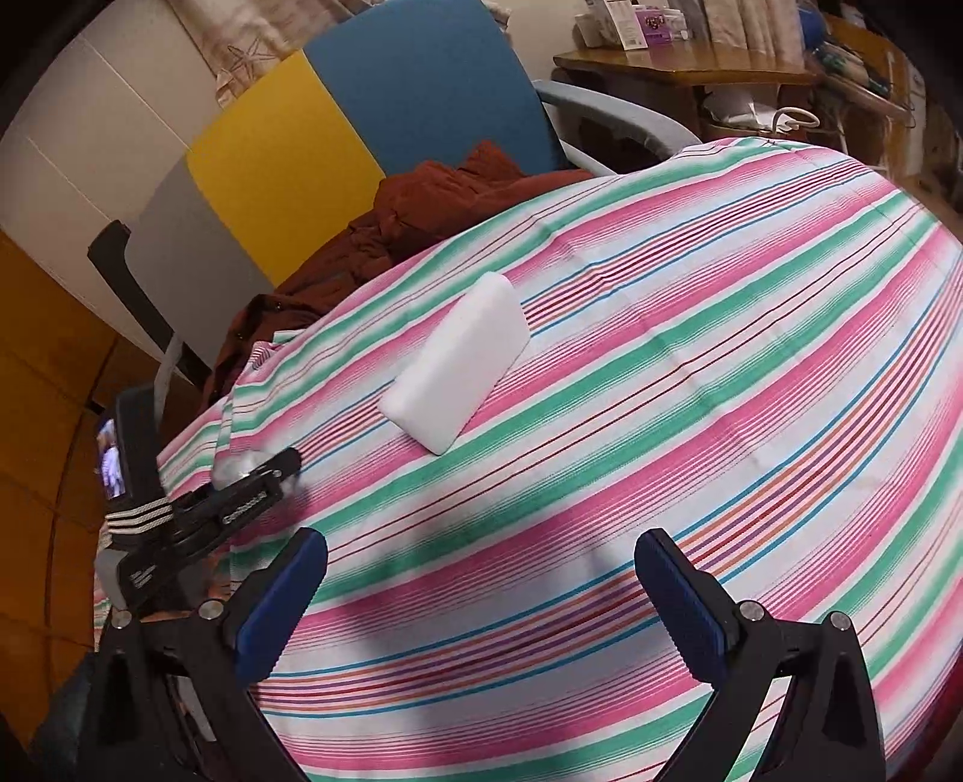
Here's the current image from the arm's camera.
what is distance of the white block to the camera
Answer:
19.0 cm or so.
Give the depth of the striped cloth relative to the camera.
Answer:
Roughly 18.3 cm.
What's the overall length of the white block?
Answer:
It comes to about 9.8 cm.
